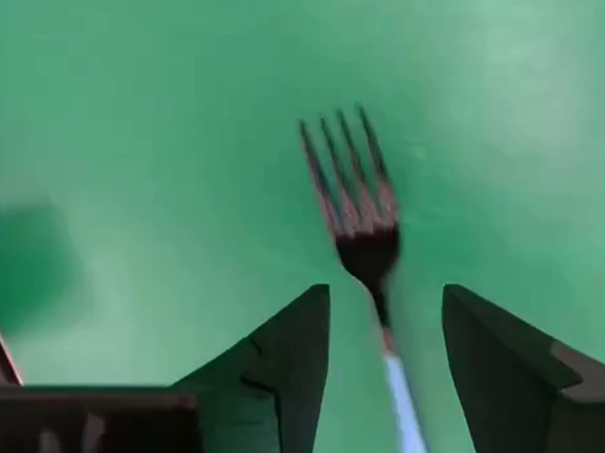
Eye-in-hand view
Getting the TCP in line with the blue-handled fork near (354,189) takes 0.3 in left and 0.8 in up.
